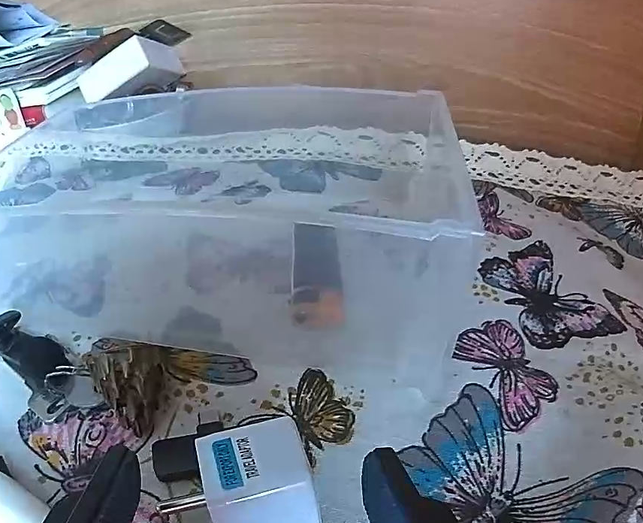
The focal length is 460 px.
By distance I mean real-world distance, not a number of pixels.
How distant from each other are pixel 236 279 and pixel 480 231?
0.275 feet

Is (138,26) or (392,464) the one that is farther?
(138,26)

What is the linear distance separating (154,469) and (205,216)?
8.8cm

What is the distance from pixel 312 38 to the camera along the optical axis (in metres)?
0.381

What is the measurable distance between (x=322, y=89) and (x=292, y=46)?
0.496 ft

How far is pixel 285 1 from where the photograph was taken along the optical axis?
0.364 metres

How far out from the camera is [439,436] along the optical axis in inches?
6.19

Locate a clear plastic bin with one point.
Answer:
(200,237)

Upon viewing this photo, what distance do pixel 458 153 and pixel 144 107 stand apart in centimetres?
21.6

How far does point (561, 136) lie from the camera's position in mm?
376

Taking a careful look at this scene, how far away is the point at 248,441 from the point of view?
0.116 meters

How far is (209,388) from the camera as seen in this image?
0.173m

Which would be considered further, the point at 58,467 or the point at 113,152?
the point at 113,152

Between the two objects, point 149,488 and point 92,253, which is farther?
point 92,253

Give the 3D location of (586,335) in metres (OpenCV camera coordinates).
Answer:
(0.130, 0.029, 0.197)

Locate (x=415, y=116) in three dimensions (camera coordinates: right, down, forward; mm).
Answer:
(58, -88, 269)

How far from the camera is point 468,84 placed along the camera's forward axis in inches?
14.80

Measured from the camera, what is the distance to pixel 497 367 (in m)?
0.183

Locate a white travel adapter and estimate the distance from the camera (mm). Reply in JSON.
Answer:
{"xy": [261, 497], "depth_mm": 102}
